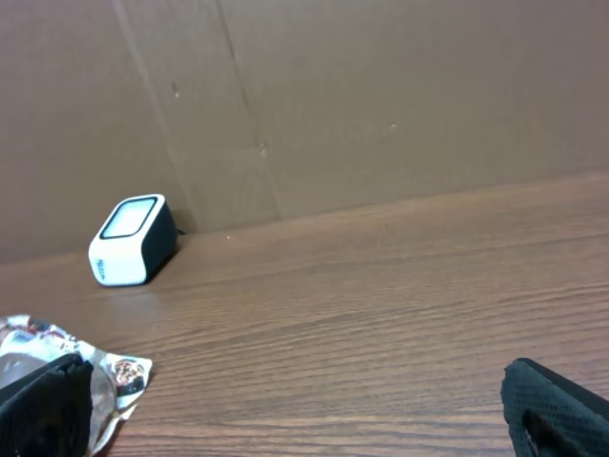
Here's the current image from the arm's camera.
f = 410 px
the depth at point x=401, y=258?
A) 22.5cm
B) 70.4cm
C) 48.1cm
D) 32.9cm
C
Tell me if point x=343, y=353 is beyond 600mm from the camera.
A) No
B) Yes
A
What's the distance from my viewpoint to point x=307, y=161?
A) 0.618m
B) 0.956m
A
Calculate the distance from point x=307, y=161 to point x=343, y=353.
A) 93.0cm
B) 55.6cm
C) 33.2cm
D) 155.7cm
C
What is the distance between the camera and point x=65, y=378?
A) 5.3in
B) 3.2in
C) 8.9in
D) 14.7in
B
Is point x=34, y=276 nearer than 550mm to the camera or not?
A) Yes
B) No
B
